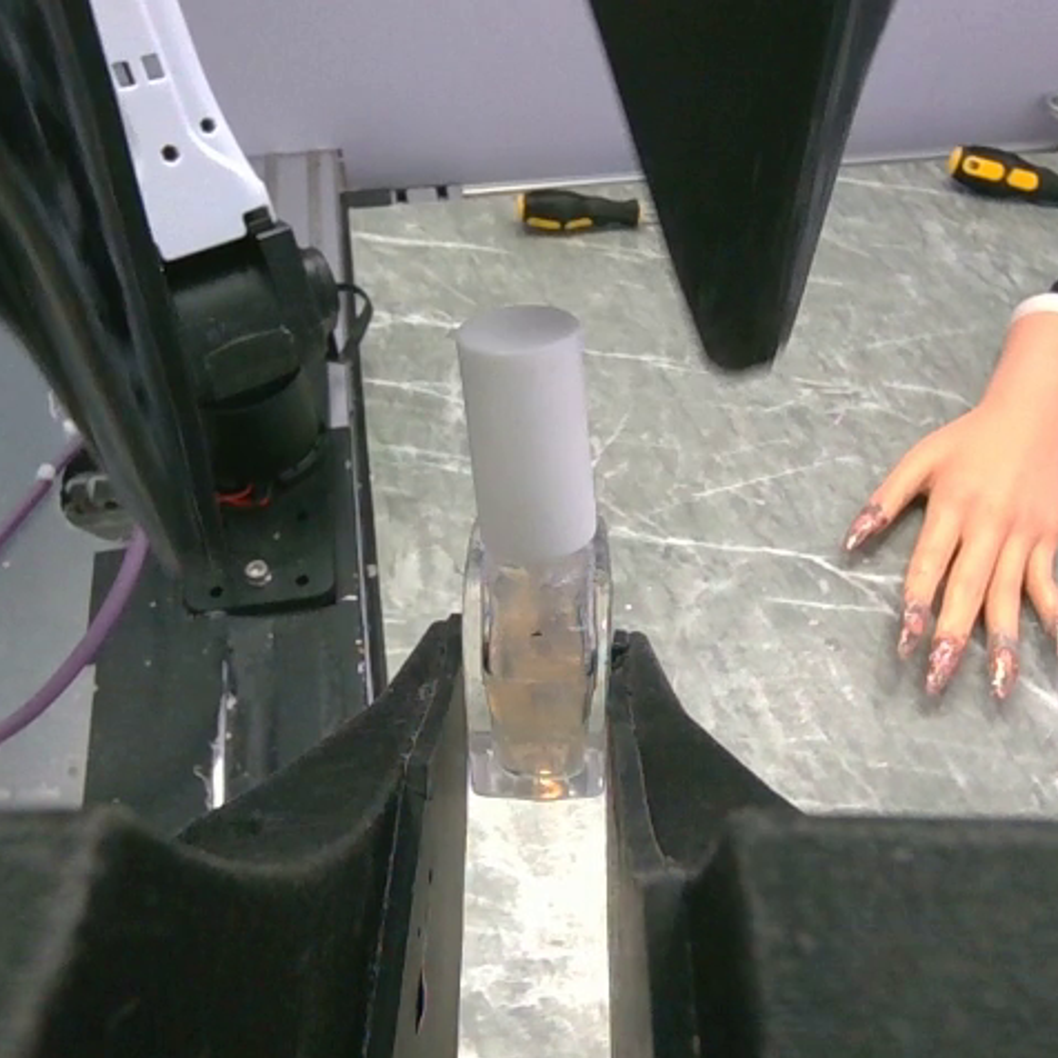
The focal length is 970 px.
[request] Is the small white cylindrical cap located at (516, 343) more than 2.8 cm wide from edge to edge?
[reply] nope
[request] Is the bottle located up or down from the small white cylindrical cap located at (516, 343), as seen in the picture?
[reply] down
